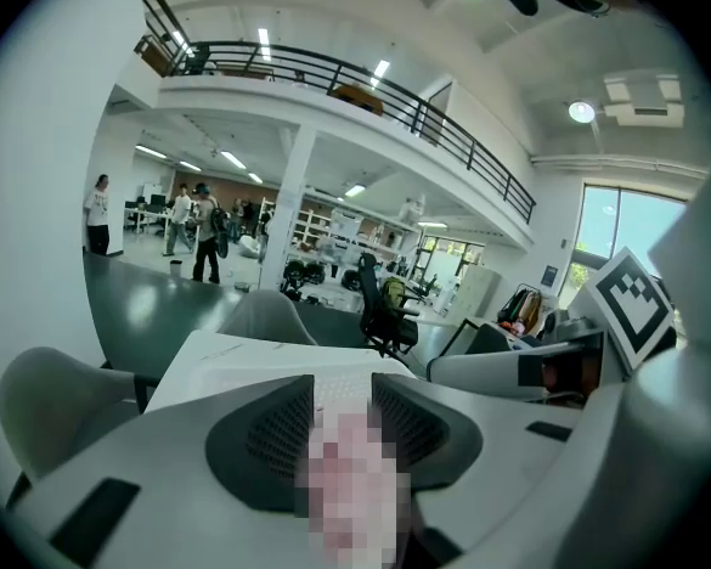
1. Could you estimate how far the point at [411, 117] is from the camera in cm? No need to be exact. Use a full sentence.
Along the camera's viewing axis, the point at [411, 117] is 234 cm out.
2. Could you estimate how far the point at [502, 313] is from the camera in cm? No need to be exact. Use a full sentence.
Along the camera's viewing axis, the point at [502, 313] is 348 cm out.
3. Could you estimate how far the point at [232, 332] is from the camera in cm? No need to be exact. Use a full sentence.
Along the camera's viewing axis, the point at [232, 332] is 73 cm out.
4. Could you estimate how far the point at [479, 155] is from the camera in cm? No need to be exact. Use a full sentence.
Along the camera's viewing axis, the point at [479, 155] is 282 cm out.
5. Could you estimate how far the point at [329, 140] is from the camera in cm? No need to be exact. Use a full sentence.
Along the camera's viewing axis, the point at [329, 140] is 217 cm out.
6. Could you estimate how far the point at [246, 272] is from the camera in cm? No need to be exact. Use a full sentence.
Along the camera's viewing axis, the point at [246, 272] is 378 cm out.
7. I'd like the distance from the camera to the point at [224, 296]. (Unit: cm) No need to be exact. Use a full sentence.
Measured from the camera, the point at [224, 296] is 223 cm away.
